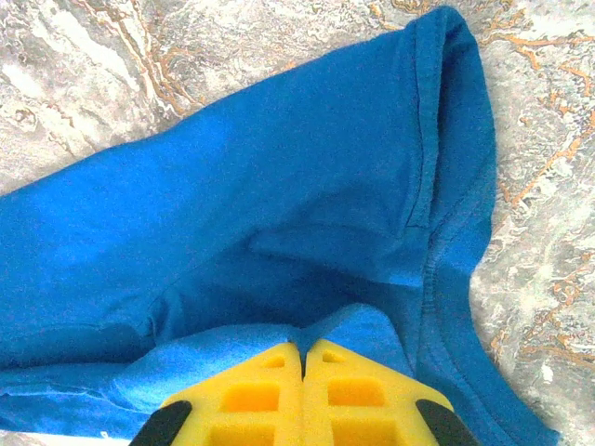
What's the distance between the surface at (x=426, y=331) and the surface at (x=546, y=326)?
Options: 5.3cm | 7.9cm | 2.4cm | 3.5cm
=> 5.3cm
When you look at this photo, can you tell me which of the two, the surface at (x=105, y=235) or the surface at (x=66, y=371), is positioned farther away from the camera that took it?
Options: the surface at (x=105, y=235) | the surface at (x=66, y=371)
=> the surface at (x=66, y=371)
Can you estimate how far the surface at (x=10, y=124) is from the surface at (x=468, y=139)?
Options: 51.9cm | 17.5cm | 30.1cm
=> 30.1cm
